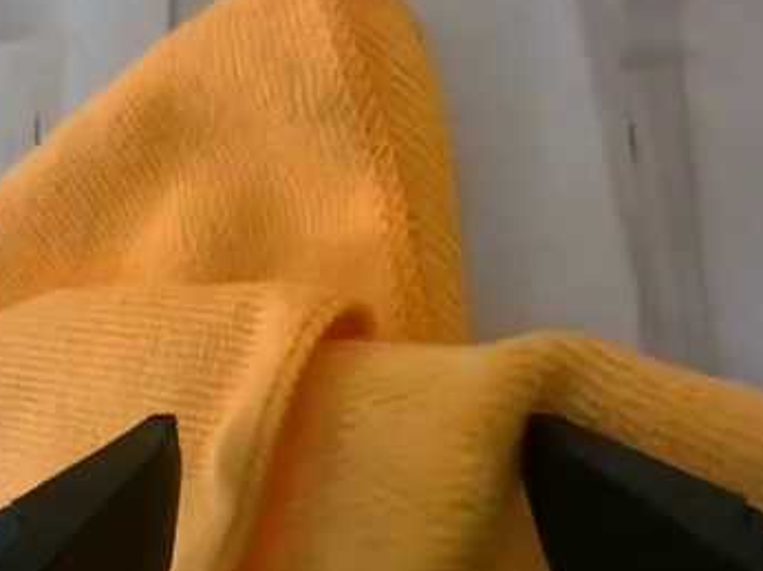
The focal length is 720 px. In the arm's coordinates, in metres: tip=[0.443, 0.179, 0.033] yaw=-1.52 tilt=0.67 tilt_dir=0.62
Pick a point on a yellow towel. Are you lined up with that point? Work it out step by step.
Yellow towel: pixel (199, 270)
Spot straight below the gripper: (358, 443)
Gap right in the image ≈ -0.032 m
Gap up in the image ≈ 0.033 m
Image right, in the arm's axes = (cos(yaw), sin(yaw)) = (cos(-1.52), sin(-1.52)) = (0.051, -0.999)
Image up, in the arm's axes = (-sin(yaw), cos(yaw)) = (0.999, 0.051)
Move = gap right × image right + gap up × image up = -0.032 × (0.051, -0.999) + 0.033 × (0.999, 0.051) = (0.031, 0.034) m
Goal = tip + move = (0.443, 0.179) + (0.031, 0.034) = (0.474, 0.213) m
Distance to move = √(0.031² + 0.034²) = 0.046 m
Lined up (within 0.02 m)? 0.046 ≥ 0.02, so no
